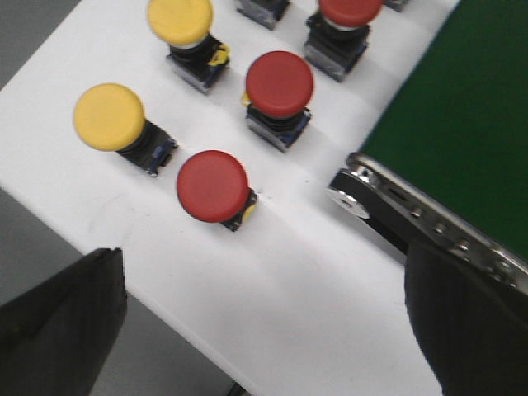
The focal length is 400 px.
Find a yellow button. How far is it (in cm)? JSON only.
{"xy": [109, 113], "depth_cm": 21.7}
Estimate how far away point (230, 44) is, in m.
0.306
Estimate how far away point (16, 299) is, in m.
0.073
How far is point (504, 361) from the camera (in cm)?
6.9
